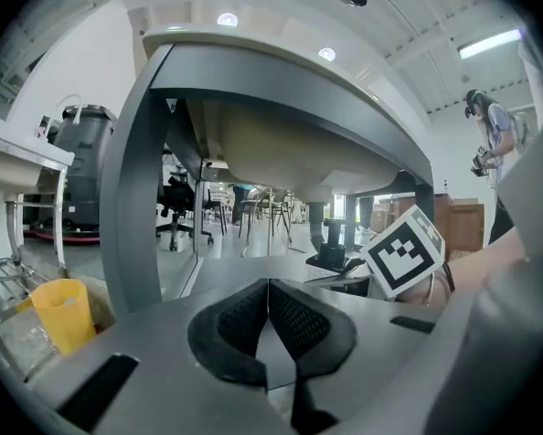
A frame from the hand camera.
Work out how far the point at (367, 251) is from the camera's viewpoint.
5.4 inches.
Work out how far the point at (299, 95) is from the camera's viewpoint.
4.0 inches.
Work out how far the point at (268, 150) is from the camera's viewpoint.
7.7 inches.
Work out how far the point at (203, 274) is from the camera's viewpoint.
12.1 inches.
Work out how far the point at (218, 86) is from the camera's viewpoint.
3.1 inches.
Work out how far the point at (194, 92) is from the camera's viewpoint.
3.1 inches.
